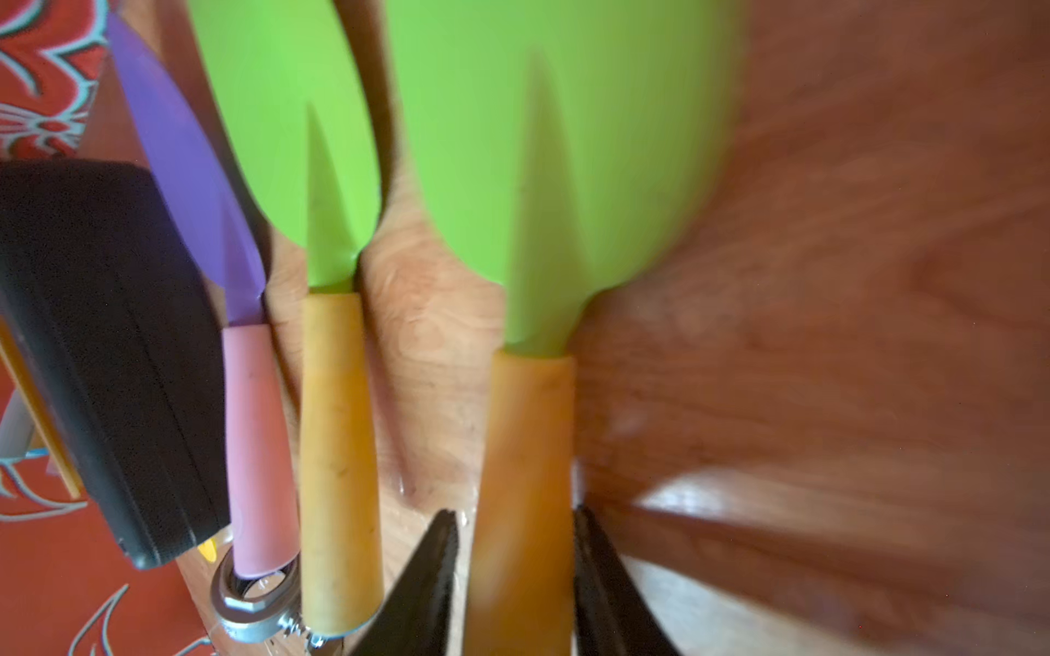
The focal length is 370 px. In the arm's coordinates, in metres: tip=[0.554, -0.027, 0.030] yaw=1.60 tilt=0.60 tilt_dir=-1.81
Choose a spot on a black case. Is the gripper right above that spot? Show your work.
Black case: pixel (104, 299)
Going straight down, the gripper lands at: (535, 505)
Gap right in the image ~ -0.214 m
Gap up in the image ~ 0.030 m
Image right, in the arm's axes = (cos(yaw), sin(yaw)) = (cos(1.60), sin(1.60)) = (-0.029, 1.000)
Image up, in the arm's axes = (-sin(yaw), cos(yaw)) = (-1.000, -0.029)
Move = gap right * image right + gap up * image up = -0.214 * (-0.029, 1.000) + 0.030 * (-1.000, -0.029) = (-0.024, -0.215) m
Goal = tip + move = (0.554, -0.027) + (-0.024, -0.215) = (0.530, -0.242) m
Distance to move = sqrt((-0.024)**2 + (-0.215)**2) = 0.216 m
Lined up (within 0.02 m)? 0.216 >= 0.02, so no
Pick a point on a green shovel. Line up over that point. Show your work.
Green shovel: pixel (566, 103)
Going straight down, the gripper lands at: (535, 505)
Gap right in the image ~ 0.008 m
Gap up in the image ~ 0.091 m
Image right, in the arm's axes = (cos(yaw), sin(yaw)) = (cos(1.60), sin(1.60)) = (-0.029, 1.000)
Image up, in the arm's axes = (-sin(yaw), cos(yaw)) = (-1.000, -0.029)
Move = gap right * image right + gap up * image up = 0.008 * (-0.029, 1.000) + 0.091 * (-1.000, -0.029) = (-0.091, 0.005) m
Goal = tip + move = (0.554, -0.027) + (-0.091, 0.005) = (0.463, -0.022) m
Distance to move = sqrt((-0.091)**2 + 0.005**2) = 0.091 m
Lined up already (within 0.02 m)? 0.091 >= 0.02, so no
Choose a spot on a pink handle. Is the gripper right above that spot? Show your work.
Pink handle: pixel (264, 511)
Going straight down, the gripper lands at: (535, 505)
Gap right in the image ~ -0.123 m
Gap up in the image ~ -0.049 m
Image right, in the arm's axes = (cos(yaw), sin(yaw)) = (cos(1.60), sin(1.60)) = (-0.029, 1.000)
Image up, in the arm's axes = (-sin(yaw), cos(yaw)) = (-1.000, -0.029)
Move = gap right * image right + gap up * image up = -0.123 * (-0.029, 1.000) + (-0.049) * (-1.000, -0.029) = (0.053, -0.122) m
Goal = tip + move = (0.554, -0.027) + (0.053, -0.122) = (0.607, -0.149) m
Distance to move = sqrt(0.053**2 + (-0.122)**2) = 0.133 m
Lined up (within 0.02 m)? 0.133 >= 0.02, so no
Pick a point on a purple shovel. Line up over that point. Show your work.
Purple shovel: pixel (187, 171)
Going straight down, the gripper lands at: (535, 505)
Gap right in the image ~ -0.169 m
Gap up in the image ~ 0.084 m
Image right, in the arm's axes = (cos(yaw), sin(yaw)) = (cos(1.60), sin(1.60)) = (-0.029, 1.000)
Image up, in the arm's axes = (-sin(yaw), cos(yaw)) = (-1.000, -0.029)
Move = gap right * image right + gap up * image up = -0.169 * (-0.029, 1.000) + 0.084 * (-1.000, -0.029) = (-0.079, -0.171) m
Goal = tip + move = (0.554, -0.027) + (-0.079, -0.171) = (0.475, -0.198) m
Distance to move = sqrt((-0.079)**2 + (-0.171)**2) = 0.188 m
Lined up already (within 0.02 m)? 0.188 >= 0.02, so no
